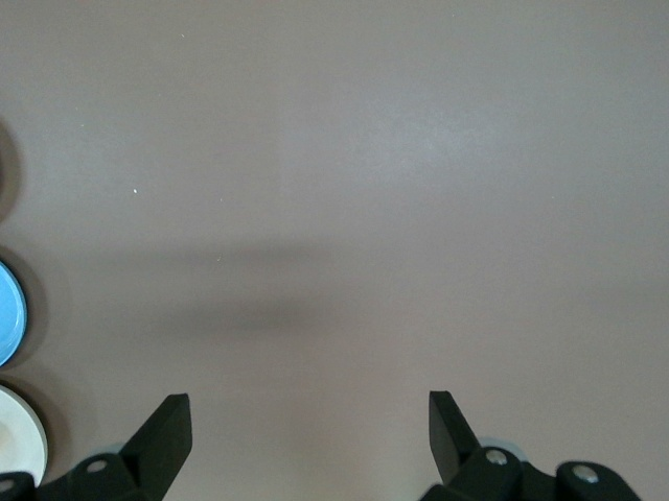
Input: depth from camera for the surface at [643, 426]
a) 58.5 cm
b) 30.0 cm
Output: a
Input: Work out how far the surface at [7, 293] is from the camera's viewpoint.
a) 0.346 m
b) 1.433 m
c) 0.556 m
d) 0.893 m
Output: c
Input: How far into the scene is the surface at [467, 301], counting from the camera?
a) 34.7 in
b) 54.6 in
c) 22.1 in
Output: c
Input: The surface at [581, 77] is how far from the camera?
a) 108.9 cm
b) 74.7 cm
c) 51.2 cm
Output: c
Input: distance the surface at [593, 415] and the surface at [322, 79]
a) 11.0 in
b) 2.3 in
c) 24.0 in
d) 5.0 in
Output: c
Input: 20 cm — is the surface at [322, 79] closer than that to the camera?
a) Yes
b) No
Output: b
